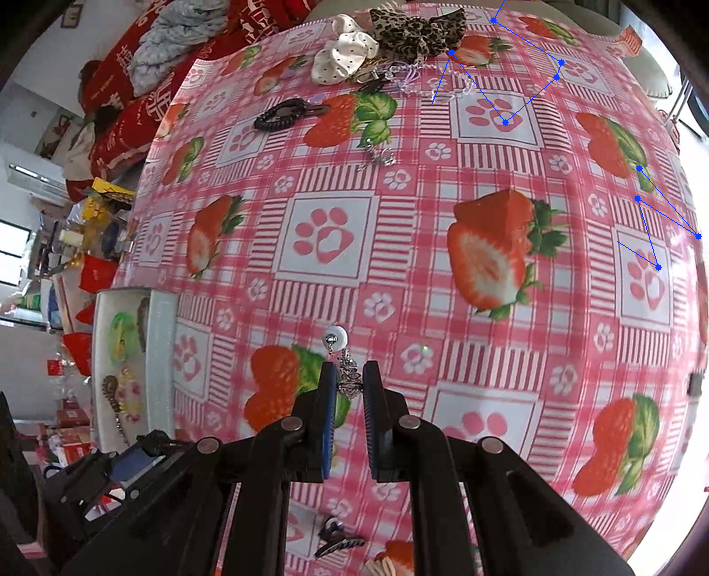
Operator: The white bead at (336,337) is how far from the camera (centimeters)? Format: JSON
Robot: {"value_cm": 13.1}
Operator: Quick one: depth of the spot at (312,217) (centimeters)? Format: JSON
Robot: {"value_cm": 20.1}
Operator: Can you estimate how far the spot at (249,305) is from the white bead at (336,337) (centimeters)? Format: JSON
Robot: {"value_cm": 10.7}
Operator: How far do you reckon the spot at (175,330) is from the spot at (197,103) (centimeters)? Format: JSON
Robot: {"value_cm": 40.6}
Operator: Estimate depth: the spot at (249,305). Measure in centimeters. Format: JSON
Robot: {"value_cm": 20.9}
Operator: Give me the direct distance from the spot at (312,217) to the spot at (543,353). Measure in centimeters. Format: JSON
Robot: {"value_cm": 18.7}
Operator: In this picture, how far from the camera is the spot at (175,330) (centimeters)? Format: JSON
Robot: {"value_cm": 24.1}
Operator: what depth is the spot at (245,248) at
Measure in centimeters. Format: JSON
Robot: {"value_cm": 22.0}
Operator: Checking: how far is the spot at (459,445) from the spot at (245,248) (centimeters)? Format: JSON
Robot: {"value_cm": 21.2}
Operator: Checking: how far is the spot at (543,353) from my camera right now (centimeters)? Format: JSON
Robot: {"value_cm": 13.1}
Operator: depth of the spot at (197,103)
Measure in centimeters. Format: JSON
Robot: {"value_cm": 33.4}
